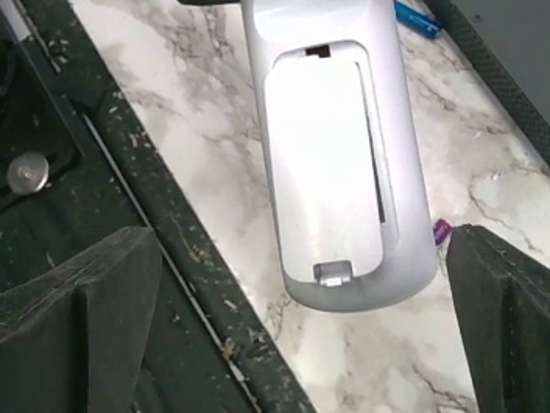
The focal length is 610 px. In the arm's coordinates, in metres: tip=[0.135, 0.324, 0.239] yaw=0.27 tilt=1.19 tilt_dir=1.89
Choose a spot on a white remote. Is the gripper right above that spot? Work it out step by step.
White remote: pixel (331, 144)
Where the gripper would land: (308, 249)
Gap right in the image ≈ 0.007 m
Gap up in the image ≈ 0.027 m
Image right, in the arm's axes = (cos(yaw), sin(yaw)) = (cos(0.27), sin(0.27)) = (0.964, 0.267)
Image up, in the arm's axes = (-sin(yaw), cos(yaw)) = (-0.267, 0.964)
Move = gap right · image right + gap up · image up = 0.007 · (0.964, 0.267) + 0.027 · (-0.267, 0.964) = (0.000, 0.028) m
Goal = tip + move = (0.135, 0.324) + (0.000, 0.028) = (0.135, 0.352) m
Length of the move = √(0.000² + 0.028²) = 0.028 m
Lined up (within 0.02 m)? 0.028 ≥ 0.02, so no
